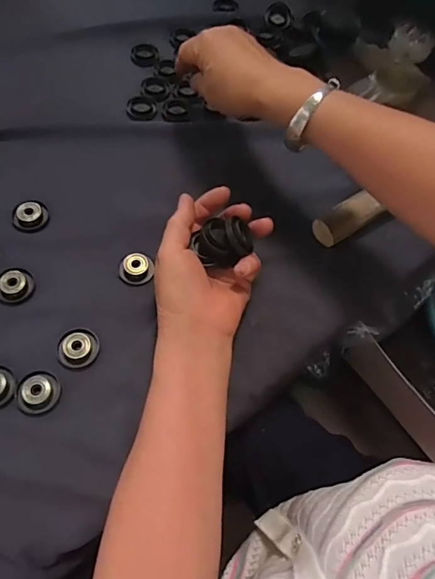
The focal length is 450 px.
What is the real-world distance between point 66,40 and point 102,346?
1.546 ft

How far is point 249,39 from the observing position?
38.6 centimetres

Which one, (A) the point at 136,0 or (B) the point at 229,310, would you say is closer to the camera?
(B) the point at 229,310

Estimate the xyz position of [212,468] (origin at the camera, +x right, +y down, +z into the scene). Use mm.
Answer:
(-4, 125, 313)

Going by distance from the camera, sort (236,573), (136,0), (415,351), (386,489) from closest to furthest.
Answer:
(386,489) → (236,573) → (136,0) → (415,351)

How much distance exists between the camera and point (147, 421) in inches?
12.43

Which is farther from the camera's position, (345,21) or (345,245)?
(345,21)

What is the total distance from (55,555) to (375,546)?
0.212m

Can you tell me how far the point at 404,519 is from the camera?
0.756 ft

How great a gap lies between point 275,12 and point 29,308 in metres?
0.467

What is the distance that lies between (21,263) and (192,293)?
0.174 m

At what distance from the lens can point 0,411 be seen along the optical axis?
341 millimetres

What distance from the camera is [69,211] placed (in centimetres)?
43.1

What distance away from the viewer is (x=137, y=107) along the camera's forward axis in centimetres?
49.7

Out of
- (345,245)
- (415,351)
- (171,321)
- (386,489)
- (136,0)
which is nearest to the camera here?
(386,489)

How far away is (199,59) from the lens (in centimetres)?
38.9

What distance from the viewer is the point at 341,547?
0.808 ft

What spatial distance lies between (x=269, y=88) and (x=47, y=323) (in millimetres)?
264

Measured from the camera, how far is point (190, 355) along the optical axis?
32.4 centimetres

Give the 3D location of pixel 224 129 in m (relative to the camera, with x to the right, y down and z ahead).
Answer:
(0.007, -0.166, 0.464)

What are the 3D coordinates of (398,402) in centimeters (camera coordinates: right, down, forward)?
(29.3, 18.3, 72.6)

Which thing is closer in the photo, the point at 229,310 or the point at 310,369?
the point at 229,310

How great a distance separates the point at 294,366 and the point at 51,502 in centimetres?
21.3
